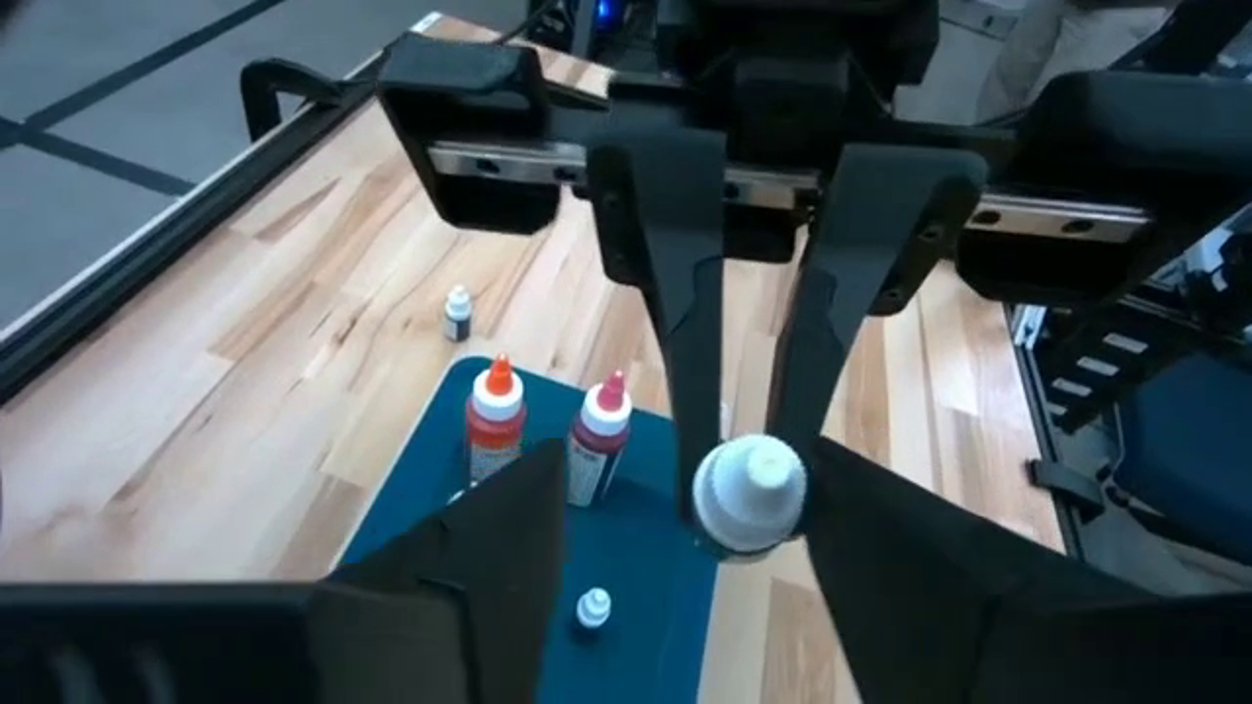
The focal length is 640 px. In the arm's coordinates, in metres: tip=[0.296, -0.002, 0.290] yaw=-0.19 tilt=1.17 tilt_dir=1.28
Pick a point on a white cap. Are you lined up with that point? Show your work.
White cap: at (750, 482)
Where the gripper would land, going straight down: (688, 468)
Offset right in the picture ≈ 0.006 m
Offset up in the picture ≈ -0.009 m
Picture right, in the arm's axes = (cos(yaw), sin(yaw)) = (cos(-0.19), sin(-0.19)) = (0.982, -0.189)
Picture up, in the arm's axes = (-sin(yaw), cos(yaw)) = (0.189, 0.982)
Move = offset right · picture right + offset up · picture up = 0.006 · (0.982, -0.189) + (-0.009) · (0.189, 0.982) = (0.004, -0.010) m
Goal = tip + move = (0.296, -0.002) + (0.004, -0.010) = (0.300, -0.012) m
Length of the move = √(0.004² + (-0.010)²) = 0.011 m
Lined up (within 0.02 m)? 0.011 < 0.02, so yes
